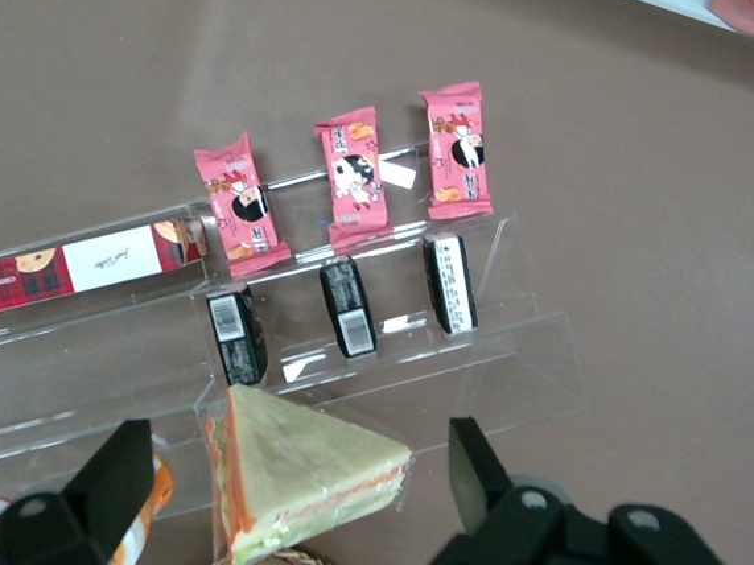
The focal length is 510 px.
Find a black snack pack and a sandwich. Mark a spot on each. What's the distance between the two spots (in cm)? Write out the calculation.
Black snack pack: pixel (345, 293), depth ≈ 38.4 cm
Sandwich: pixel (300, 471), depth ≈ 31.0 cm
Difference in the image plane ≈ 10.7 cm
Depth difference = 38.4 - 31.0 = 7.4 cm
Straight-line distance = sqrt(difference in the image plane^2 + depth difference^2) = sqrt(10.7^2 + 7.4^2) = 13.0 cm
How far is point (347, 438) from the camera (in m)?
0.357
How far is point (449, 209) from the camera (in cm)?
47.3
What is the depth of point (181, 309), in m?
0.518
